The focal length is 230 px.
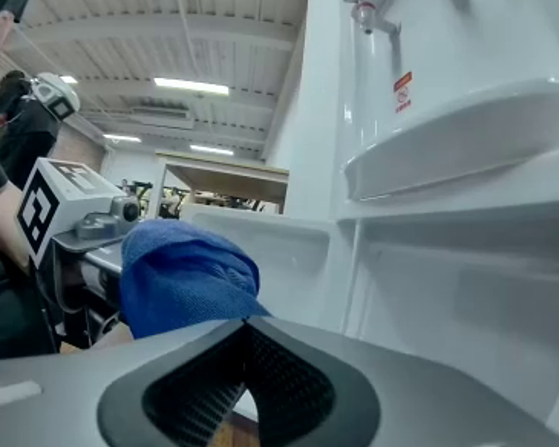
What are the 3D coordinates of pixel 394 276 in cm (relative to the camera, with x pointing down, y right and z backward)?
(5.9, 12.7, -24.6)

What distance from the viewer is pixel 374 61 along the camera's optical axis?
0.286 metres

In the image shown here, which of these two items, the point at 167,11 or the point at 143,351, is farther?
the point at 167,11

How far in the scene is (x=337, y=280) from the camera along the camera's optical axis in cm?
30.9

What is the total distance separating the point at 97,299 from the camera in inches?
5.80

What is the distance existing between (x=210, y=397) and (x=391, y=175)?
0.193m

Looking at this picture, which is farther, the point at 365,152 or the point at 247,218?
the point at 247,218

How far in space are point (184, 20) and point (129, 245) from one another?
336.8 cm

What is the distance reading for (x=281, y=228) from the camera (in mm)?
346

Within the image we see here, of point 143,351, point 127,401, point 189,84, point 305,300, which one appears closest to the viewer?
point 127,401

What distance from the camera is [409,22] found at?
207 millimetres

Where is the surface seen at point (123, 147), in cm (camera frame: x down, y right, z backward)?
(-177.1, -366.4, -455.6)

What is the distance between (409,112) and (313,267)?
0.766 ft

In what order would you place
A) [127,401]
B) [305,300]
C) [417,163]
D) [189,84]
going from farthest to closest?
[189,84]
[305,300]
[417,163]
[127,401]

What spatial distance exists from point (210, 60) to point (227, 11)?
97.1 cm

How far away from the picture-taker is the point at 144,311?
0.110 meters

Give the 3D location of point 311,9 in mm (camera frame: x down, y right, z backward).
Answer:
(-1163, 217, -989)

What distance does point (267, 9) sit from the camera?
211.6 cm

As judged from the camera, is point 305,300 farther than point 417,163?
Yes

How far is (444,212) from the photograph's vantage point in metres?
0.145

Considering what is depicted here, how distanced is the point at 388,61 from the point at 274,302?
0.387 metres

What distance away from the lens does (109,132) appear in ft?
14.266

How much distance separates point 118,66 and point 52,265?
484.0 cm
